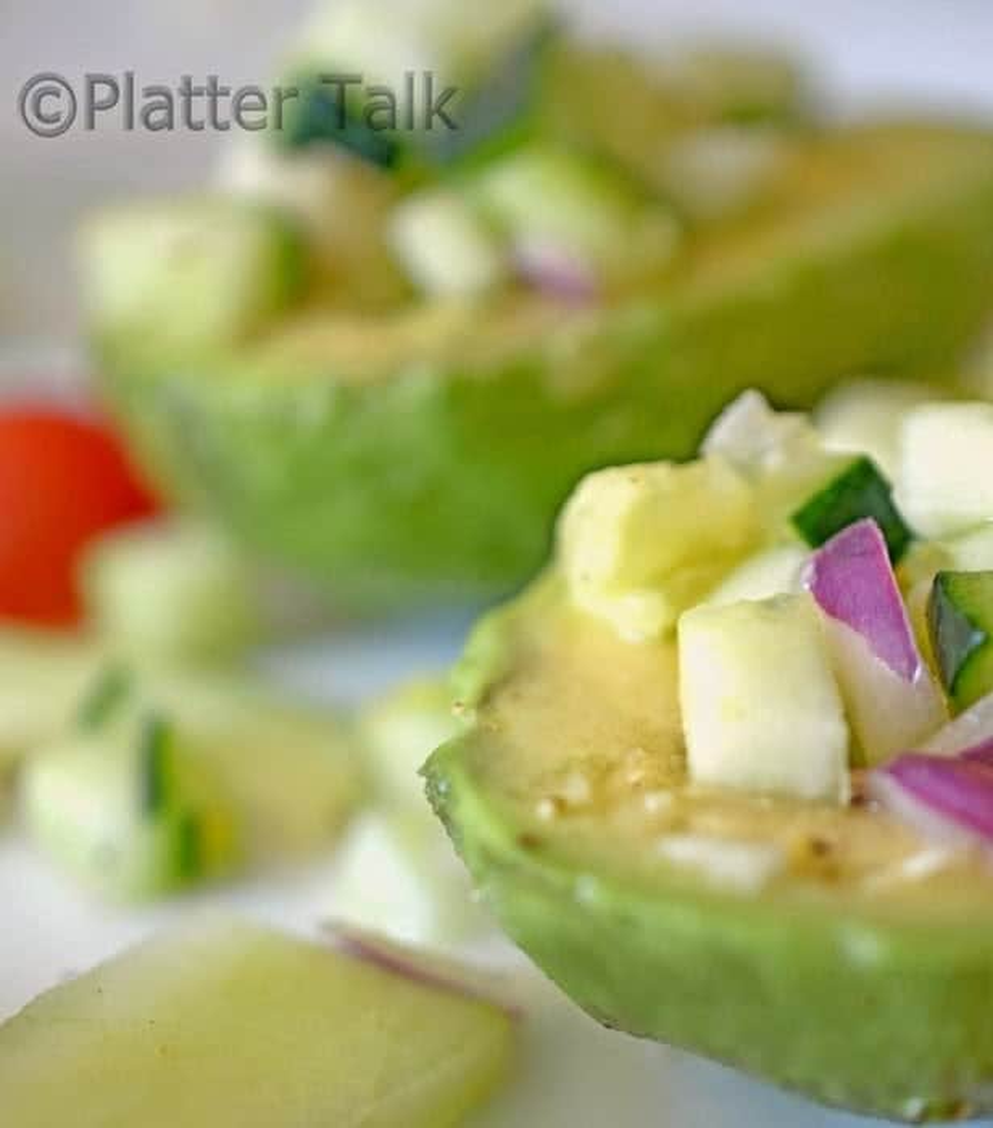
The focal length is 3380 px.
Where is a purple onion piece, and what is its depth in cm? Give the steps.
Location: (421, 966)
Endpoints: (324, 928), (521, 1011)
Apparent size = sqrt((521 - 324)^2 + (1011 - 928)^2) = 214 px
True size ≈ 1.5 cm
Distance from the camera = focal length * true size / apparent size = 3380 * 1.5 / 214 = 23.7 cm
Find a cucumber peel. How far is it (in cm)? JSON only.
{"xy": [853, 506], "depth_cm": 23.1}
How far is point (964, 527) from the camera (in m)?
0.228
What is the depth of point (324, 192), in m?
0.322
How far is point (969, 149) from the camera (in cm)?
33.8
